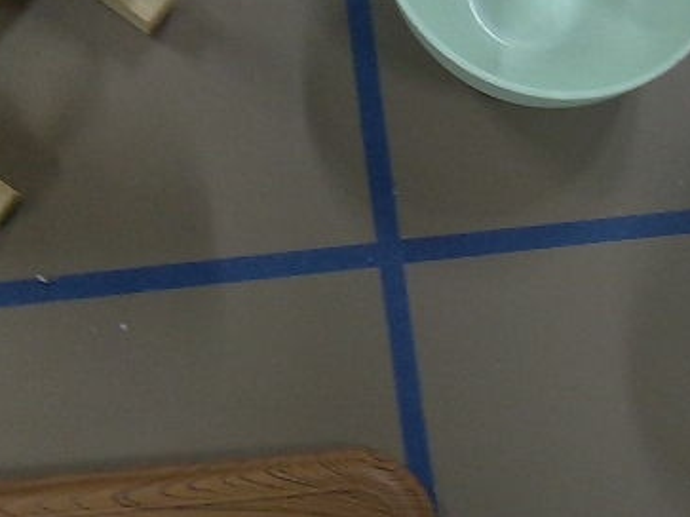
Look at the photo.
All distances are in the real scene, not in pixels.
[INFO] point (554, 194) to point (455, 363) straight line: 0.082 m
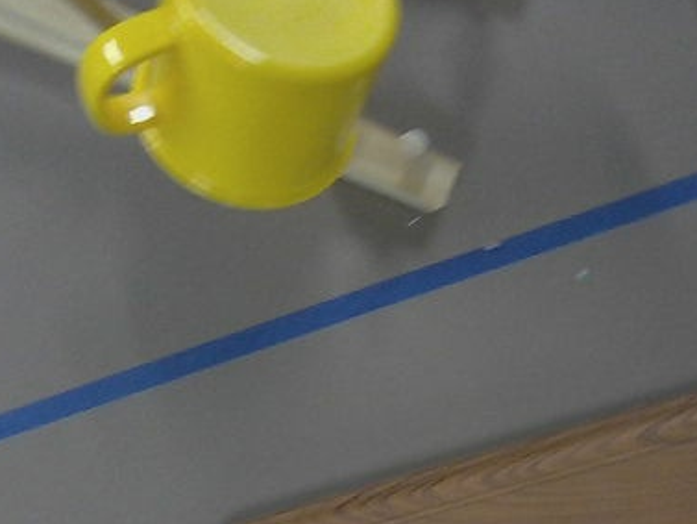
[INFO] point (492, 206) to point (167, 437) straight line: 0.156 m
